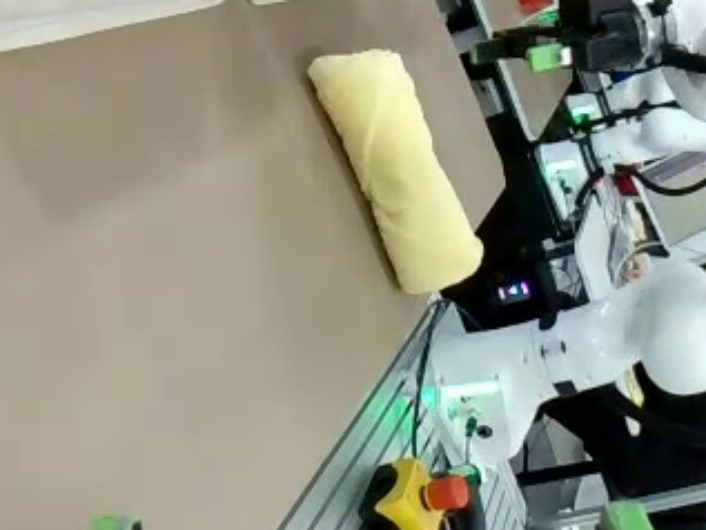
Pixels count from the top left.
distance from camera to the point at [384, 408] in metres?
0.951 m
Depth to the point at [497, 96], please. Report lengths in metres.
2.196 m
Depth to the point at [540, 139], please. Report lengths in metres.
2.181 m
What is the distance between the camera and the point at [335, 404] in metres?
0.572 m
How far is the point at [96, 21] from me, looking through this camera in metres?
0.444 m
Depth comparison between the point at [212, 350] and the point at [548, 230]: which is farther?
The point at [548, 230]
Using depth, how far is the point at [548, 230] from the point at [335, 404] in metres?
1.638 m
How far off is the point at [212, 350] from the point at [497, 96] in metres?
1.868 m
